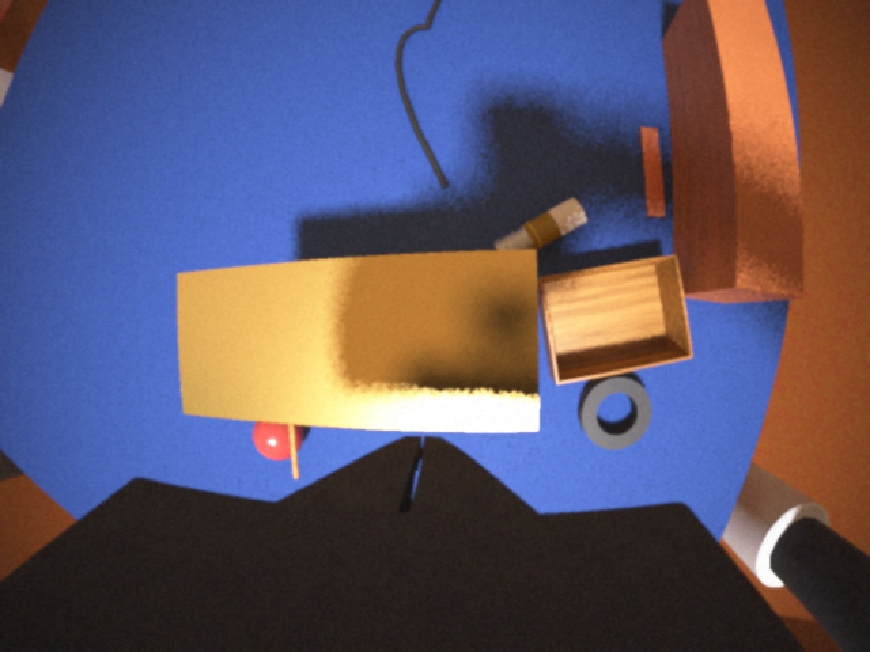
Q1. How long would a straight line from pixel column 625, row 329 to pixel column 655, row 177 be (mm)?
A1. About 123 mm.

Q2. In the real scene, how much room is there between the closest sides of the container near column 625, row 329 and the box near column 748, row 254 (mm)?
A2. About 7 mm.

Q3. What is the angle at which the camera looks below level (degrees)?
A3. About 81 deg.

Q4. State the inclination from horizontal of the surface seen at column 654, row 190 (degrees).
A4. About 1 deg.

